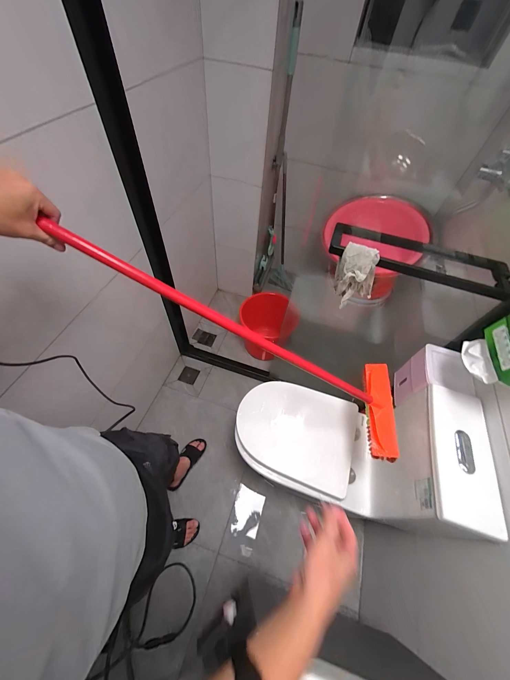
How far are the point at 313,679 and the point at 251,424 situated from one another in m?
0.690

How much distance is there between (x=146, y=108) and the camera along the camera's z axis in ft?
3.021

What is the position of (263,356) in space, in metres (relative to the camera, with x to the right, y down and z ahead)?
(0.055, 0.101, 1.612)

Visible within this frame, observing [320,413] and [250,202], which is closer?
[320,413]

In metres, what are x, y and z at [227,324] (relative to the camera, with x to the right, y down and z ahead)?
(-0.057, -0.032, 0.530)

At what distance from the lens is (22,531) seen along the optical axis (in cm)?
21.7

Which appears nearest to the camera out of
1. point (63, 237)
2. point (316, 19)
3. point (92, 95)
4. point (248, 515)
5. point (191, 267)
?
point (63, 237)

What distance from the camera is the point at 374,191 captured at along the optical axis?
137.2 cm

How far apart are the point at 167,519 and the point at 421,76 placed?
79.67 inches

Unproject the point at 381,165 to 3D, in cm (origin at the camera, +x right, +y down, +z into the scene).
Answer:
(61.4, -85.3, 124.2)

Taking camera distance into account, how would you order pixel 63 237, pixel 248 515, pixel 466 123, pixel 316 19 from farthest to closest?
pixel 248 515 > pixel 466 123 > pixel 316 19 > pixel 63 237

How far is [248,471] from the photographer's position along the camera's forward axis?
1.289 m

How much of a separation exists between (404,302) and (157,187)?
4.337 feet

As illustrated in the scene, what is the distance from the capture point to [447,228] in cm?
109.2

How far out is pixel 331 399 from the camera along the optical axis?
3.469ft

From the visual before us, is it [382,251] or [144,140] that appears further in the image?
[144,140]

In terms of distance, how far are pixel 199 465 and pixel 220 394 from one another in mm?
388

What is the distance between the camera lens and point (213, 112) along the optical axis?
1.056m

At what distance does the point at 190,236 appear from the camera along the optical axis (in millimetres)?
1599

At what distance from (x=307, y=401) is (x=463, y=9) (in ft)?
5.871

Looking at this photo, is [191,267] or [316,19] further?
[191,267]

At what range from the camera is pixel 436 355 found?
87.5 centimetres

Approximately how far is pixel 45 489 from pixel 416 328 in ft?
4.073
